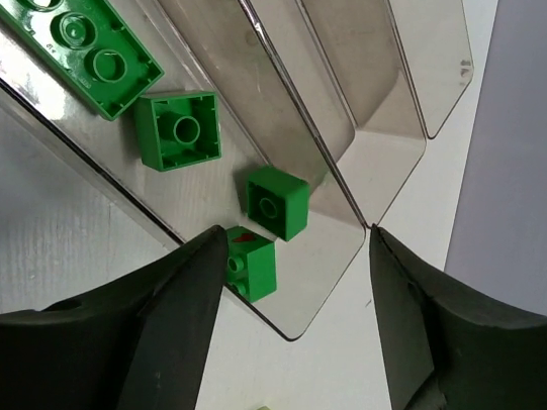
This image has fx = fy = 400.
If the dark green lego located at (278, 195) and the square lime lego located at (177, 124) traded places, would the square lime lego located at (177, 124) end up to the right or left of the dark green lego located at (278, 195)? right
To decrease the gap between the dark green lego located at (278, 195) and the square lime lego located at (177, 124) by moving only the dark green lego located at (278, 195), do I sweep it right or left in the image? left
If the photo were a map with north at the top, would the square lime lego located at (177, 124) be north of the dark green lego located at (278, 195)? yes
